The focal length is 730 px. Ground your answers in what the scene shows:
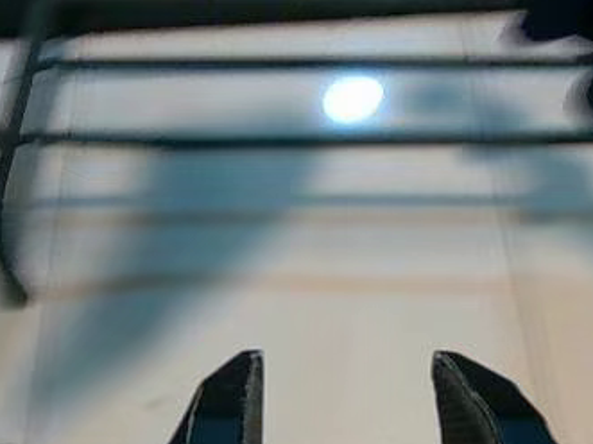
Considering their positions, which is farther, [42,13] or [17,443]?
[42,13]

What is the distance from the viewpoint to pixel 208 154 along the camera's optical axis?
88.2 cm

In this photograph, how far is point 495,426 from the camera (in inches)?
3.43

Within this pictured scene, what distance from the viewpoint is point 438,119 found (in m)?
0.900

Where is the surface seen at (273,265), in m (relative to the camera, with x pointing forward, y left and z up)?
(0.802, 0.026, -0.049)

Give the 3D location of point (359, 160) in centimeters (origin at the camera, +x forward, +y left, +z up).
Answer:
(87.1, -7.5, 7.3)

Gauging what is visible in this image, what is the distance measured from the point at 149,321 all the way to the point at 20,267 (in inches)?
6.23

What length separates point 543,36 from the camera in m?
0.634

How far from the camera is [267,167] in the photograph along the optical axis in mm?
866

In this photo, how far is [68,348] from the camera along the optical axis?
751mm

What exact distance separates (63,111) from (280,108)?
0.880 feet

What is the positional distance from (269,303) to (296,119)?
0.809 ft

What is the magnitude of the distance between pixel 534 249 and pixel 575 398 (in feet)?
0.564

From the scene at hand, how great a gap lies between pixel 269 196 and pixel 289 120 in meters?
0.110

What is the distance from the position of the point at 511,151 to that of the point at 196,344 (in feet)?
1.464

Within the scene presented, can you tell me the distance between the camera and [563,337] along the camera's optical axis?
76.6 cm

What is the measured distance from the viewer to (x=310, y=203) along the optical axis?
0.840 m

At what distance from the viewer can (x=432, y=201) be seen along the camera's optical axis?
0.841 meters

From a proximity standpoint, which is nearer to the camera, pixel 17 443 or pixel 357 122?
pixel 17 443

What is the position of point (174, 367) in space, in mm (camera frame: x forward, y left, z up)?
(744, 127, -152)
